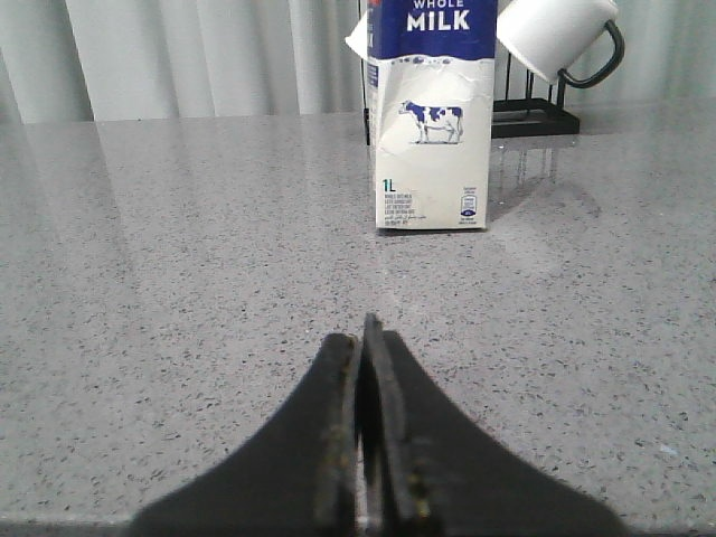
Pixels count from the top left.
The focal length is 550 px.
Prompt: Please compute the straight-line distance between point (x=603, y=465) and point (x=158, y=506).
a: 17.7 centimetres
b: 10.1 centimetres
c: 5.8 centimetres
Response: a: 17.7 centimetres

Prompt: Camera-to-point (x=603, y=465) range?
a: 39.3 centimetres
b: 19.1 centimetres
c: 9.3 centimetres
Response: b: 19.1 centimetres

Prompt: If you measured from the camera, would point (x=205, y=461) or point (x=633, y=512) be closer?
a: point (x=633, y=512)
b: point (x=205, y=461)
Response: a: point (x=633, y=512)

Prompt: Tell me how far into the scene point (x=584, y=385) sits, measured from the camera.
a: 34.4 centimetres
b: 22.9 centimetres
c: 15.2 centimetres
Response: b: 22.9 centimetres

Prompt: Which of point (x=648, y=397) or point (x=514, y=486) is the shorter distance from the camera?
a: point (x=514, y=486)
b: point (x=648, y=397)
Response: a: point (x=514, y=486)

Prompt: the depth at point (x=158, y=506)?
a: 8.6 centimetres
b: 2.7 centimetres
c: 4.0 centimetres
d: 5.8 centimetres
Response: d: 5.8 centimetres

